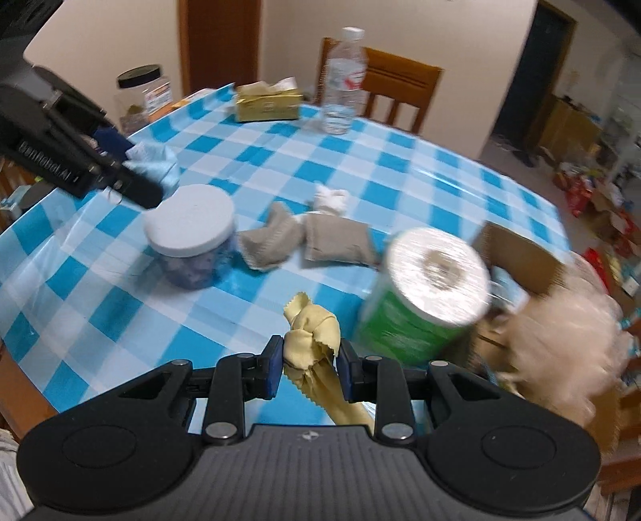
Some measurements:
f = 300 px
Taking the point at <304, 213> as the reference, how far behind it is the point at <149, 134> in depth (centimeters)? The point at <149, 134> sits 10 cm further back.
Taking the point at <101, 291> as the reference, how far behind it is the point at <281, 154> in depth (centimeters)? The point at <281, 154> sits 19 cm further back.
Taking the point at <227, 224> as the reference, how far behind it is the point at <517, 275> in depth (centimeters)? The point at <517, 275> sits 6 cm further back.
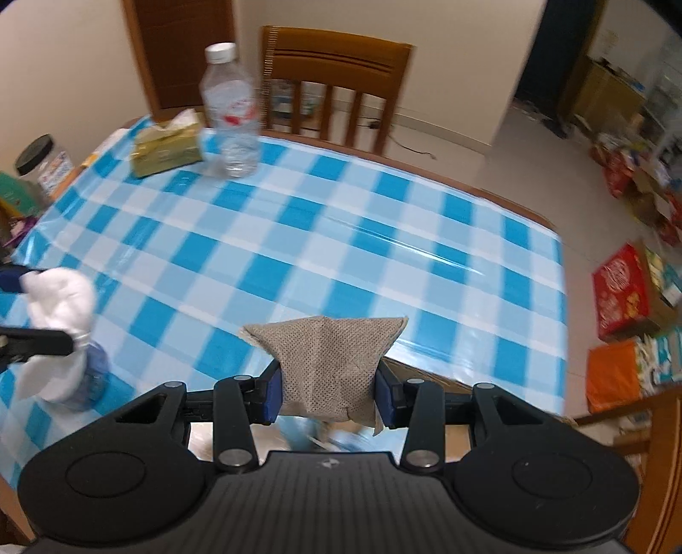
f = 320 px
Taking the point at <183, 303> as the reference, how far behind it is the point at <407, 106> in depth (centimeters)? The point at <407, 106> sits 131 cm further back.
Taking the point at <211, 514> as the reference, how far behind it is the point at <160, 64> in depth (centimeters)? The point at <160, 64> sits 131 cm further back.
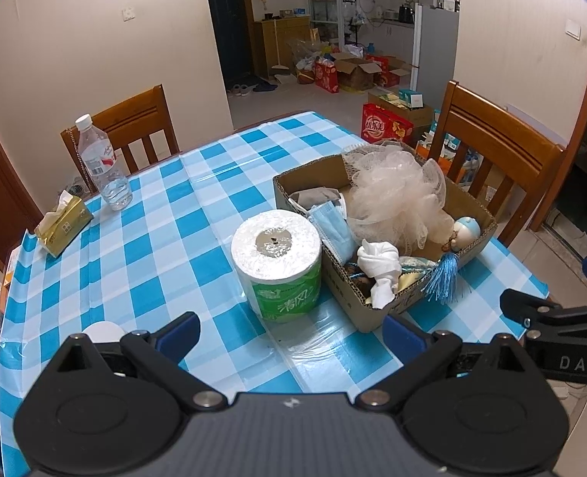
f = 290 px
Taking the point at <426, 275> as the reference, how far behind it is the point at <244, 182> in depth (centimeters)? The point at <244, 182> sits 25 cm further back.
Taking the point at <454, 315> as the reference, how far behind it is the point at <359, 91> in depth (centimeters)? The point at <359, 91> sits 249 cm further back.
